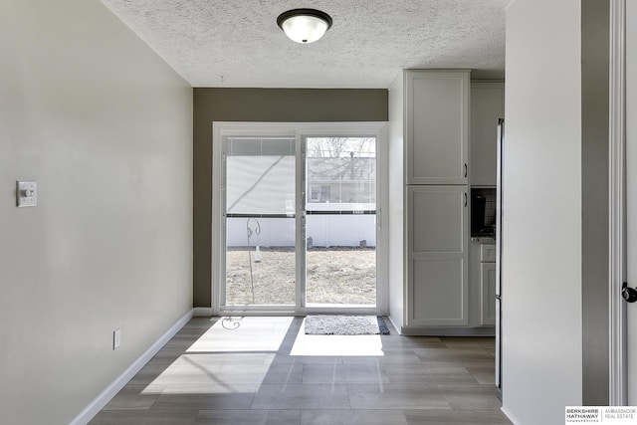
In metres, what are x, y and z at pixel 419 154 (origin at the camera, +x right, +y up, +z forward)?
(0.96, 0.55, 3.68)

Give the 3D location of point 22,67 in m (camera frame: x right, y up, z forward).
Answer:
(-1.33, 0.65, 1.75)

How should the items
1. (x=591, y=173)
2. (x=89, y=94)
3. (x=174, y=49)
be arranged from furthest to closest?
(x=174, y=49) → (x=89, y=94) → (x=591, y=173)

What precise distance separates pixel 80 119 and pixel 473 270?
3384 mm

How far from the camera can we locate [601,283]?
157 cm

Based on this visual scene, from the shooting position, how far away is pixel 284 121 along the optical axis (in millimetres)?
4305

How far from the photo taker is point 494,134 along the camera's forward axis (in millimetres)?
3818

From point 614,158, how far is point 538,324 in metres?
0.92

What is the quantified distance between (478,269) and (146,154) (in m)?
3.12

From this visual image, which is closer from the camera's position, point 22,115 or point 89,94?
point 22,115

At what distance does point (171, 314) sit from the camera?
3689 mm

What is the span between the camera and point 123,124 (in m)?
2.70

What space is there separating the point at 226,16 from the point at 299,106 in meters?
1.75

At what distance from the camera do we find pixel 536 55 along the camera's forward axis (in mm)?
2002

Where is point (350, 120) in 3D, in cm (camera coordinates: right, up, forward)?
(36, 102, 431)

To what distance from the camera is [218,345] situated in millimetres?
3434

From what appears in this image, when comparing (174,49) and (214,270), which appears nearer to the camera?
(174,49)

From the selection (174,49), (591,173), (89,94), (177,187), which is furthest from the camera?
(177,187)

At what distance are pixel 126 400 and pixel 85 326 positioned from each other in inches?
24.4

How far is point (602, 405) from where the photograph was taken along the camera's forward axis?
1565 mm

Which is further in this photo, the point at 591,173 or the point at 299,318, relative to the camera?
the point at 299,318

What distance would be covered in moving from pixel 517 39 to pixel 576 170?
96cm

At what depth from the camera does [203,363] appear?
3057mm
